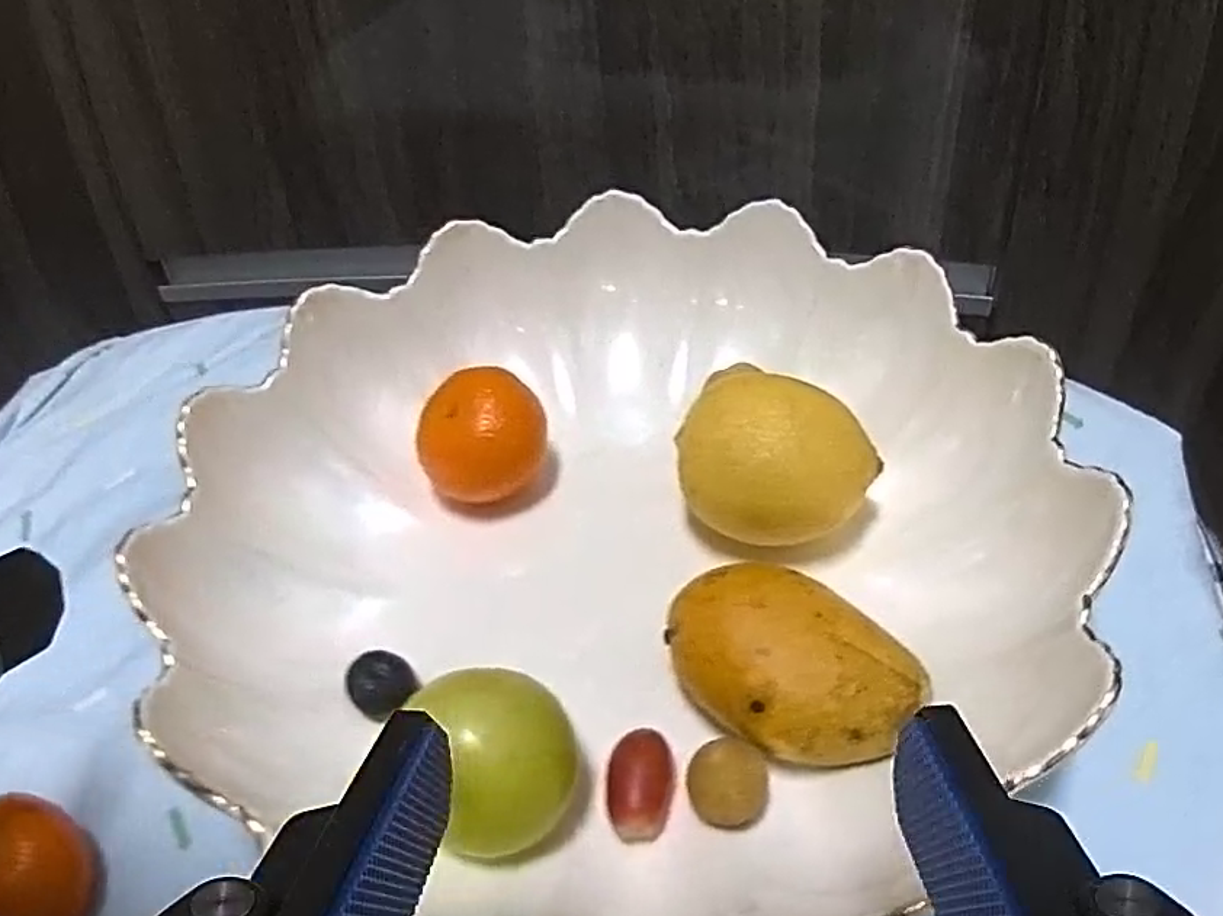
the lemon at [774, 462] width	5.9 cm.
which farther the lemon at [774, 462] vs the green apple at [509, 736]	The lemon.
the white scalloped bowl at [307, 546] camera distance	28.5 cm.
